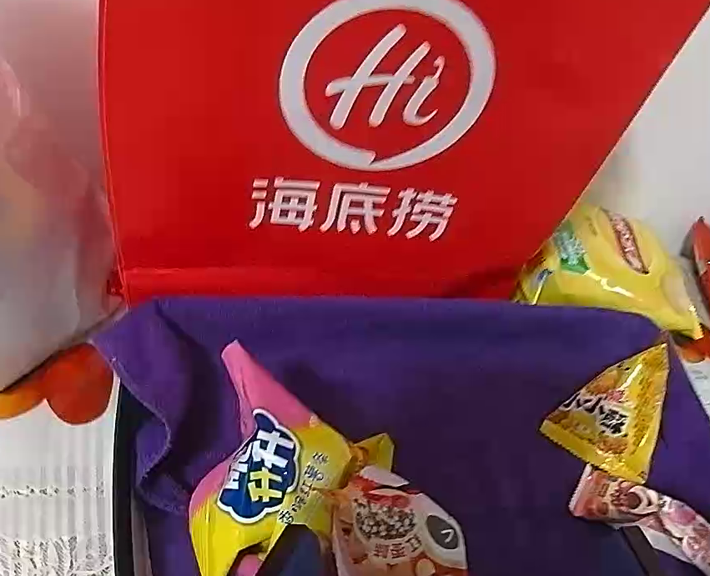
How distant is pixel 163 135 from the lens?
192mm

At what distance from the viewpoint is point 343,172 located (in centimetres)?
22.2

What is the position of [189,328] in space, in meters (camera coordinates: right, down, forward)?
(-0.083, 0.017, 0.249)

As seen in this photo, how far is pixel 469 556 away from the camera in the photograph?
21.1cm

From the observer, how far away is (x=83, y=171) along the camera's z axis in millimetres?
251

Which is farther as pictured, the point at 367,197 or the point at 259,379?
the point at 367,197

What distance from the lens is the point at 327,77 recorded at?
188mm

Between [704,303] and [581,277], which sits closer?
[581,277]

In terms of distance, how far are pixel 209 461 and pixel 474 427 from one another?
0.141m

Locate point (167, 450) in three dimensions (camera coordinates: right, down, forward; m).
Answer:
(-0.081, 0.063, 0.198)

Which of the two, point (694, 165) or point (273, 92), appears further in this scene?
point (694, 165)

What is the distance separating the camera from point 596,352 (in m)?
0.305

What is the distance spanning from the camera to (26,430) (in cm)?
21.9

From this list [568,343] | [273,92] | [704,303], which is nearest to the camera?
[273,92]

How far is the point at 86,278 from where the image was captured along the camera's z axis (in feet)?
0.827

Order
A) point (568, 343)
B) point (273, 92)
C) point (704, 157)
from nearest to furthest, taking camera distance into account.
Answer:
point (273, 92), point (568, 343), point (704, 157)

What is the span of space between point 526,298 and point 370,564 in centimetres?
21.8

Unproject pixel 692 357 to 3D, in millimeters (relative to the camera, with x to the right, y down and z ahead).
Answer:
(281, 48, 360)

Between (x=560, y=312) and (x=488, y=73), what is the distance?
0.168 m

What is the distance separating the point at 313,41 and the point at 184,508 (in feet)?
0.631

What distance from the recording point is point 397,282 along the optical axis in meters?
0.274

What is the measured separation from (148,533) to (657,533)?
251mm

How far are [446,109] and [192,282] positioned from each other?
0.475ft
